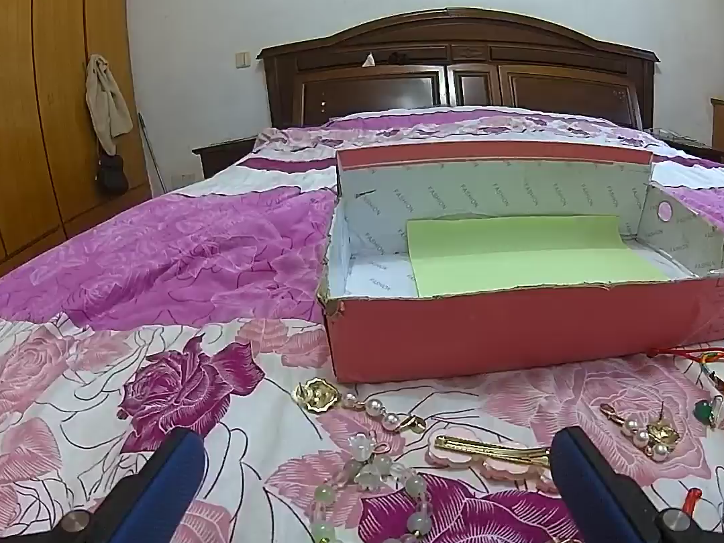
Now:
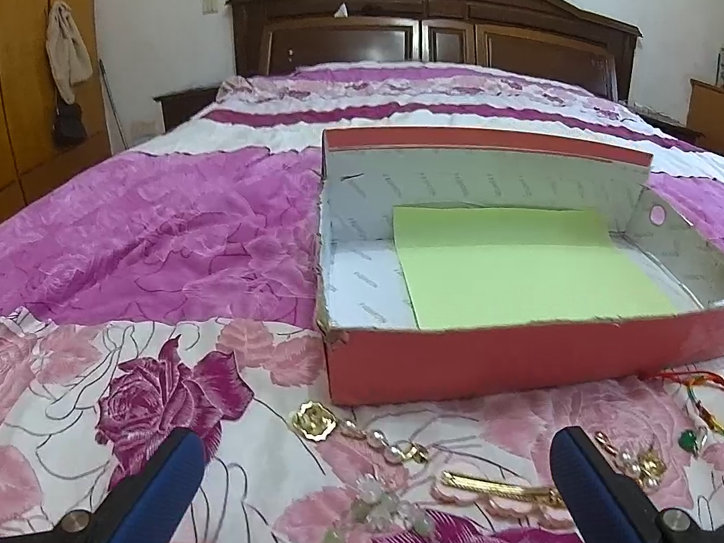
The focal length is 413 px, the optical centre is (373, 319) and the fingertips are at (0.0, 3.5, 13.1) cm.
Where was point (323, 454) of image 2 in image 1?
[323, 424]
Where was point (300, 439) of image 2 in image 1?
[302, 411]
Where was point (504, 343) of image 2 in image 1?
[496, 313]
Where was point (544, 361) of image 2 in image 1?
[542, 336]
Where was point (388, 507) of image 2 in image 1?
[380, 467]
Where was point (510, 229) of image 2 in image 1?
[521, 236]
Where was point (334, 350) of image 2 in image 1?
[333, 323]
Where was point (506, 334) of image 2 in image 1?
[496, 303]
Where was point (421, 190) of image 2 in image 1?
[431, 203]
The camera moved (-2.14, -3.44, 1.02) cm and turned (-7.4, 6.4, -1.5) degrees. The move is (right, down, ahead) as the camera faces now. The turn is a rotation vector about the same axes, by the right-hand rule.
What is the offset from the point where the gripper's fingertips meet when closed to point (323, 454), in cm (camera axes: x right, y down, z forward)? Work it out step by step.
Match in image 1: (323, 424)
Lens distortion: small
With the camera's turn undone = (323, 424) rotated by (7.4, -6.4, 1.5) degrees = (275, 368)
Parallax in y = 368 − 454 = -86 px
Pixels from centre = 368 − 319 = 49 px
Depth = (focal length × move down − pixels from centre × move ahead) ÷ parallax = (413 × (-3.44) − 49 × 1.02) ÷ (-86) = (-1420.72 − 49.98) ÷ (-86) = -1470.7 ÷ (-86) = 17.1 cm
Right of the camera ≈ -2.2 cm
Down from the camera ≈ 5.9 cm
From the fingertips = (right, down, depth) − fingertips = (-2.2, 5.9, 17.1) − (0.0, 3.5, 13.1) = (-2.2, 2.4, 4.0) cm
Between the fingers? no
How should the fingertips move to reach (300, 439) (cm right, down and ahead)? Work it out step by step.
Match in image 1: (302, 411)
Lens distortion: small
With the camera's turn undone = (302, 411) rotated by (7.4, -6.4, 1.5) degrees = (254, 355)
Parallax in y = 355 − 439 = -84 px
Pixels from centre = 355 − 319 = 36 px
Depth = (focal length × move down − pixels from centre × move ahead) ÷ parallax = (413 × (-3.44) − 36 × 1.02) ÷ (-84) = (-1420.72 − 36.72) ÷ (-84) = -1457.44 ÷ (-84) = 17.4 cm
Right of the camera ≈ -3.2 cm
Down from the camera ≈ 5.3 cm
From the fingertips = (right, down, depth) − fingertips = (-3.2, 5.3, 17.4) − (0.0, 3.5, 13.1) = (-3.2, 1.8, 4.3) cm
Between the fingers? no
